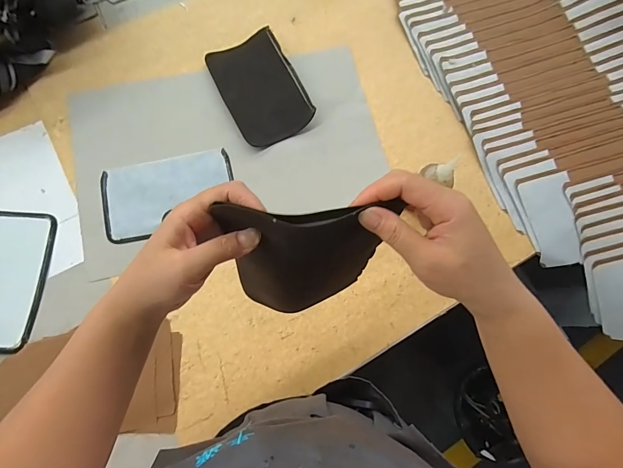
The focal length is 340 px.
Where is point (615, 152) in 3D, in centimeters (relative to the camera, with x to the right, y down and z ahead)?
(57.0, -15.2, 63.2)

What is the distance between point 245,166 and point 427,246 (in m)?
0.458

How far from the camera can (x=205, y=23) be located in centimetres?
66.4

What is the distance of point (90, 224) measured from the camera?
574mm

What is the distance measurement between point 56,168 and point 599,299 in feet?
3.267

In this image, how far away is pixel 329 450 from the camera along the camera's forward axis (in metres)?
0.208

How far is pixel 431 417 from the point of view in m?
1.040

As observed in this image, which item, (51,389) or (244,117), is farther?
(244,117)

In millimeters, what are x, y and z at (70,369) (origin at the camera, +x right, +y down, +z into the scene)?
(-171, 96, 240)

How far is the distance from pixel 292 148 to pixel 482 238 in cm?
45.2

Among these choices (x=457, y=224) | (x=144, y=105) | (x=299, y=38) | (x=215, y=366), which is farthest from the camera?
(x=299, y=38)

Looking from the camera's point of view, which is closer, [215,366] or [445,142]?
[215,366]

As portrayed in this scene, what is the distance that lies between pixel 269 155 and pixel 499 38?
52.1 cm

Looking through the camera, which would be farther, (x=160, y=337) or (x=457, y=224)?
(x=160, y=337)

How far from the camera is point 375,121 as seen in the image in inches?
25.26

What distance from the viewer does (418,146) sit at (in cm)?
64.0

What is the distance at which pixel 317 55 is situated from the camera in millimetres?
651

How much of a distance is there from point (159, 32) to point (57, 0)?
176 mm

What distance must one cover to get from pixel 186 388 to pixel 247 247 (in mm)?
382

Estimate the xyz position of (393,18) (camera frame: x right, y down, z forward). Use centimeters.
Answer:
(16.7, -43.6, 68.4)

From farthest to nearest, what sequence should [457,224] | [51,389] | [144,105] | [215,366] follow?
[144,105]
[215,366]
[51,389]
[457,224]

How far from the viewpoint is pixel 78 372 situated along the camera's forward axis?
24.0 centimetres

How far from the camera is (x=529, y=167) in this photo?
2.028 feet
